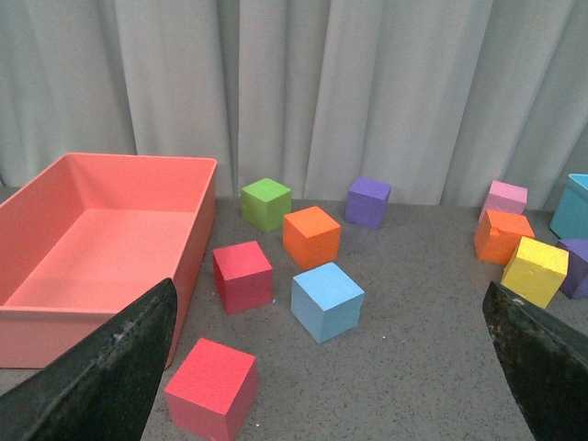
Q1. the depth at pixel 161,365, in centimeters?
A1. It's about 9.0cm away.

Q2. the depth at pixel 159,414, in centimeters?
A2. It's about 34.4cm away.

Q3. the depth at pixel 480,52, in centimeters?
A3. It's about 59.0cm away.

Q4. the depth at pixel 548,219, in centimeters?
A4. It's about 70.5cm away.

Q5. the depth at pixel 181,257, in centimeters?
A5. It's about 39.0cm away.

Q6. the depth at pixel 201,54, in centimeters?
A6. It's about 56.6cm away.

